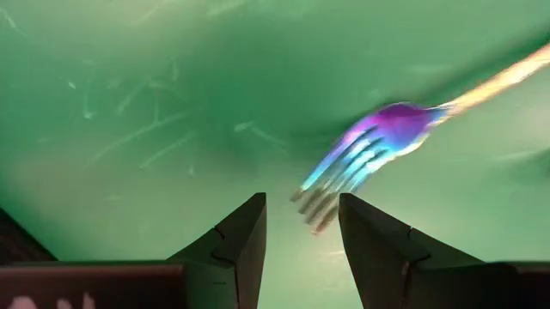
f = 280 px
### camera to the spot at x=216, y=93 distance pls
10.7 centimeters

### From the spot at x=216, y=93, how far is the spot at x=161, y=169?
4.0 centimeters

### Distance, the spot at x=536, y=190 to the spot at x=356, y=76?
12.9 centimeters

